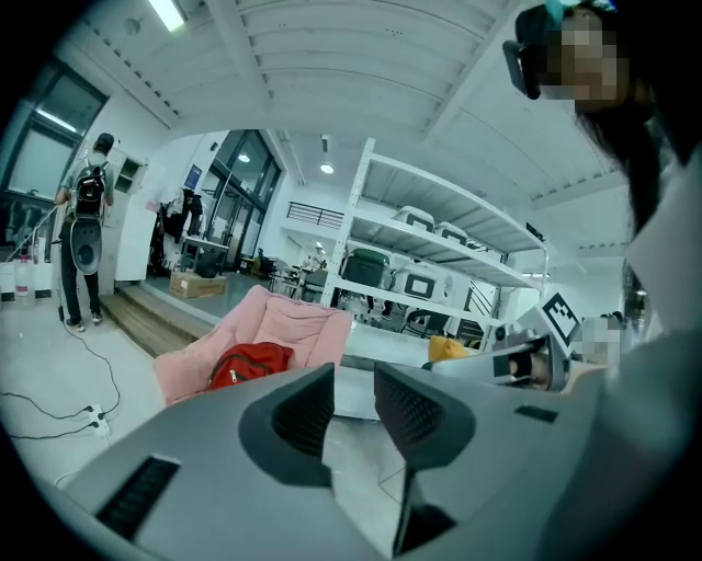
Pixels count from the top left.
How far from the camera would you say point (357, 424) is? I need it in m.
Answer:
0.936 m
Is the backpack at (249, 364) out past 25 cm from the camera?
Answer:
yes
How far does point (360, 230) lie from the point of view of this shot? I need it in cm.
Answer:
124.4 cm
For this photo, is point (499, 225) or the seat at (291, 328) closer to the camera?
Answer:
the seat at (291, 328)
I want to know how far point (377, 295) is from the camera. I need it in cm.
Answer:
92.2 cm
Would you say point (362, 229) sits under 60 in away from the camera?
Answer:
yes
